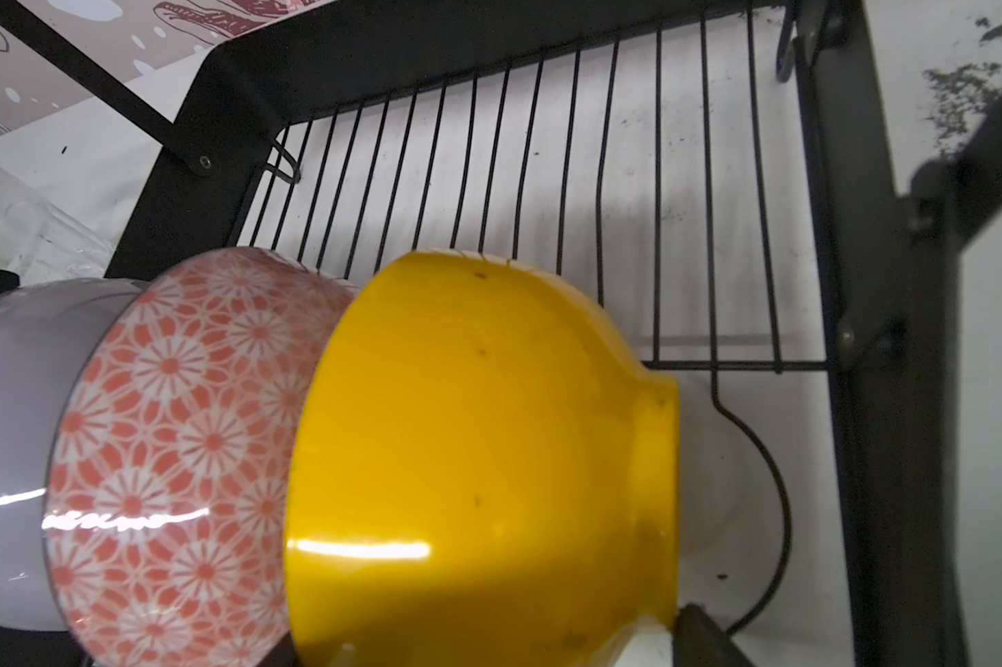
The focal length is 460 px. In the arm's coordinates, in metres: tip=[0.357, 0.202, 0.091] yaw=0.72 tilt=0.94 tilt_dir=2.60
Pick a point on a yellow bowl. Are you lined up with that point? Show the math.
Yellow bowl: pixel (481, 558)
Going straight down, the gripper lands at: (499, 628)
Offset right in the image ≈ 0.007 m (as if seen from straight overhead; perspective puts the point's pixel left of the landing spot)
Offset up in the image ≈ 0.011 m
Image right, in the arm's axes = (cos(yaw), sin(yaw)) = (cos(0.72), sin(0.72)) = (0.752, 0.659)
Image up, in the arm's axes = (-sin(yaw), cos(yaw)) = (-0.659, 0.752)
Move = offset right · image right + offset up · image up = 0.007 · (0.752, 0.659) + 0.011 · (-0.659, 0.752) = (-0.002, 0.013) m
New position = tip + move = (0.357, 0.202) + (-0.002, 0.013) = (0.355, 0.215) m
Distance to move = √((-0.002)² + 0.013²) = 0.013 m
Lined up (within 0.02 m)? 0.013 < 0.02, so yes
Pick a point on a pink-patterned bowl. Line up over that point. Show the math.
Pink-patterned bowl: pixel (161, 524)
Going straight down, the gripper lands at: (499, 628)
Offset right in the image ≈ -0.056 m
Offset up in the image ≈ 0.018 m
Image right, in the arm's axes = (cos(yaw), sin(yaw)) = (cos(0.72), sin(0.72)) = (0.752, 0.659)
Image up, in the arm's axes = (-sin(yaw), cos(yaw)) = (-0.659, 0.752)
Move = offset right · image right + offset up · image up = -0.056 · (0.752, 0.659) + 0.018 · (-0.659, 0.752) = (-0.054, -0.023) m
New position = tip + move = (0.357, 0.202) + (-0.054, -0.023) = (0.303, 0.179) m
Distance to move = √((-0.054)² + (-0.023)²) = 0.059 m
Lined up already (within 0.02 m)? 0.059 ≥ 0.02, so no
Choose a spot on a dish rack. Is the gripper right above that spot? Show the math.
Dish rack: pixel (367, 145)
Going straight down, the gripper lands at: (499, 628)
Offset right in the image ≈ -0.109 m
Offset up in the image ≈ 0.230 m
Image right, in the arm's axes = (cos(yaw), sin(yaw)) = (cos(0.72), sin(0.72)) = (0.752, 0.659)
Image up, in the arm's axes = (-sin(yaw), cos(yaw)) = (-0.659, 0.752)
Move = offset right · image right + offset up · image up = -0.109 · (0.752, 0.659) + 0.230 · (-0.659, 0.752) = (-0.234, 0.101) m
New position = tip + move = (0.357, 0.202) + (-0.234, 0.101) = (0.123, 0.303) m
Distance to move = √((-0.234)² + 0.101²) = 0.255 m
Lined up (within 0.02 m)? 0.255 ≥ 0.02, so no
